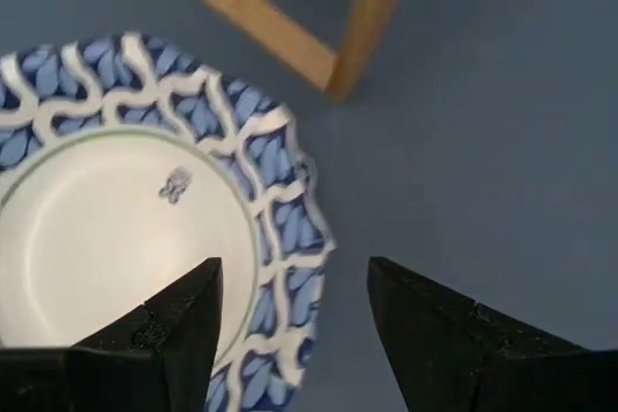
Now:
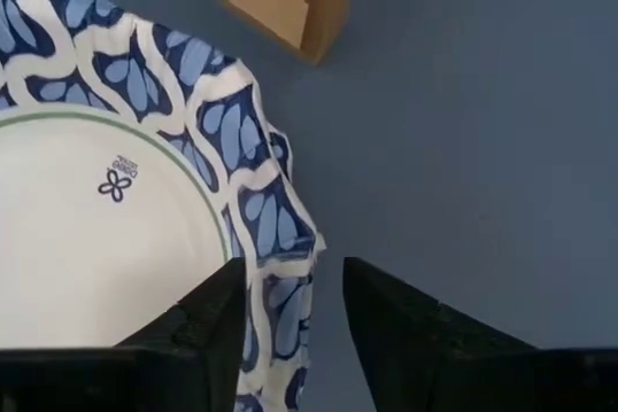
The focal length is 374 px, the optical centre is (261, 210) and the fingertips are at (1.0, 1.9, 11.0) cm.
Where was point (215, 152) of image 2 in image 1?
[255, 171]
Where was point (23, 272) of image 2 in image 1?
[96, 254]
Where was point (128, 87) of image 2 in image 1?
[192, 118]
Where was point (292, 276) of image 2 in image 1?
[306, 267]
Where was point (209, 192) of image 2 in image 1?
[246, 201]
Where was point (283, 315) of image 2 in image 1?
[298, 296]
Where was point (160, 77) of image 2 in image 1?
[218, 114]
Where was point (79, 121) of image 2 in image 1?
[149, 138]
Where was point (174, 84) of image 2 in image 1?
[228, 120]
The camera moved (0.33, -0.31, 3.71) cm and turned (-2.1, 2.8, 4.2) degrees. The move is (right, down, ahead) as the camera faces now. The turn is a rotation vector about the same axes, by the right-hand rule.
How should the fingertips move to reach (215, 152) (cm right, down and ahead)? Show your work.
In image 1: (255, 171)
Lens distortion: small
Corrected for the turn = (255, 171) rotated by (2.1, -2.8, -4.2) degrees = (233, 158)
Disparity in x = 233 - 215 = 18 px
Pixels from centre = 233 - 261 = -28 px
Depth = (focal length × move right - pixels from centre × move ahead) / disparity = (374 × 0.33 - (-28) × 3.71) / 18 = (123.42 - (-103.88)) / 18 = 227.3 / 18 = 12.6 cm
Right of the camera = (x - centre x) × depth / focal length = (215 - 261) × 12.6 / 374 = -1.5 cm
Down from the camera = (y - centre y) × depth / focal length = (152 - 210) × 12.6 / 374 = -2.0 cm
Offset = (right, down, depth) - fingertips = (-1.5, -2.0, 12.6) - (1.0, 1.9, 11.0) = (-2.5, -3.9, 1.6) cm
Is that point where the fingertips would close? no
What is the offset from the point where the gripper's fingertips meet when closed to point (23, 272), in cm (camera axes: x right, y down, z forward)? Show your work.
In image 1: (96, 254)
Lens distortion: small
Corrected for the turn = (96, 254) rotated by (2.1, -2.8, -4.2) degrees = (78, 254)
Disparity in x = 78 - 23 = 55 px
Pixels from centre = 78 - 261 = -183 px
Depth = (focal length × move right - pixels from centre × move ahead) / disparity = (374 × 0.33 - (-183) × 3.71) / 55 = (123.42 - (-678.93)) / 55 = 802.35 / 55 = 14.6 cm
Right of the camera = (x - centre x) × depth / focal length = (23 - 261) × 14.6 / 374 = -9.3 cm
Down from the camera = (y - centre y) × depth / focal length = (272 - 210) × 14.6 / 374 = 2.4 cm
Offset = (right, down, depth) - fingertips = (-9.3, 2.4, 14.6) - (1.0, 1.9, 11.0) = (-10.3, 0.5, 3.6) cm
Is that point where the fingertips would close? no
